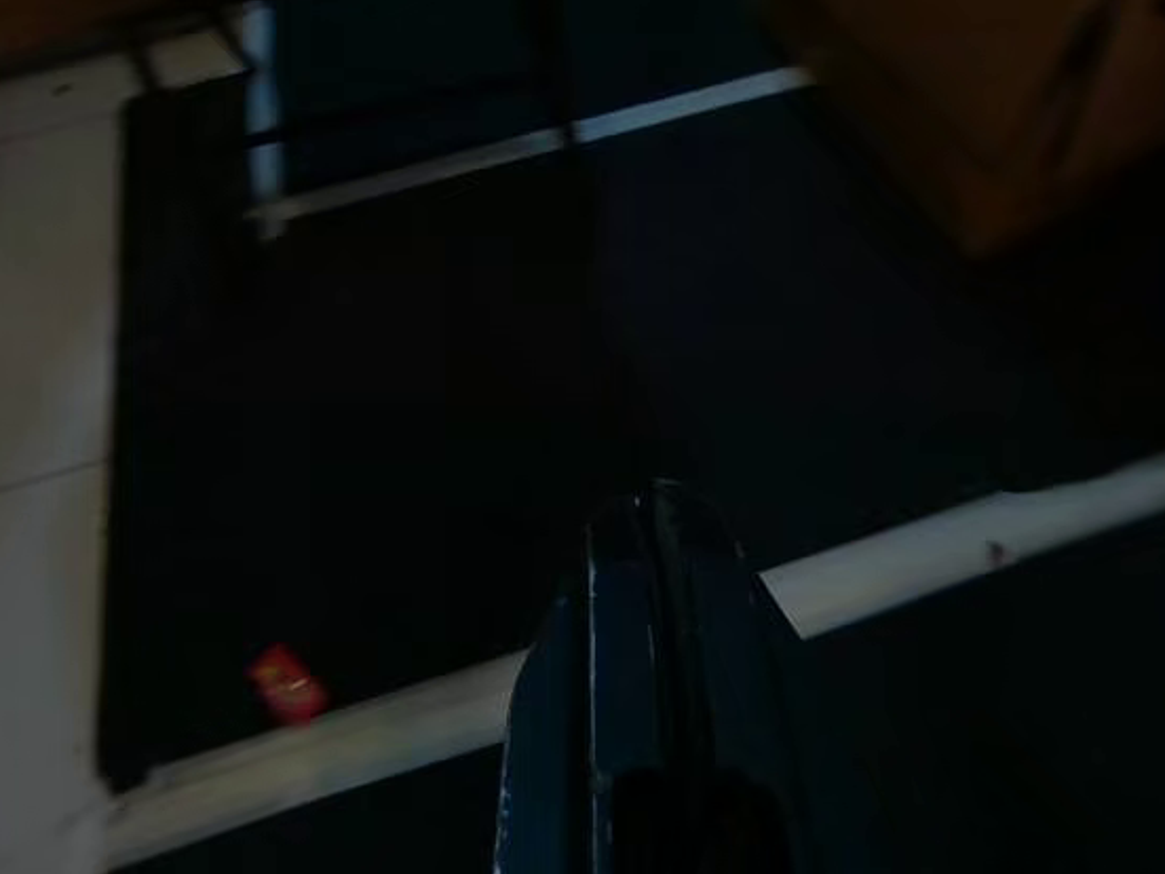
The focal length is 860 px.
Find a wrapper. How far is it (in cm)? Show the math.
Pixel: (285, 682)
Opposite edges: (264, 651), (309, 718)
Size in the image = √((309 − 264)² + (718 − 651)²) = 81 px
True size ≈ 7.3 cm
Depth = focal length × true size ÷ size in the image = 860 × 7.3 ÷ 81 = 77.5 cm
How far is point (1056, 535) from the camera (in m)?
0.733
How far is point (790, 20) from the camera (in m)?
0.955
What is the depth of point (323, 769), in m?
0.713
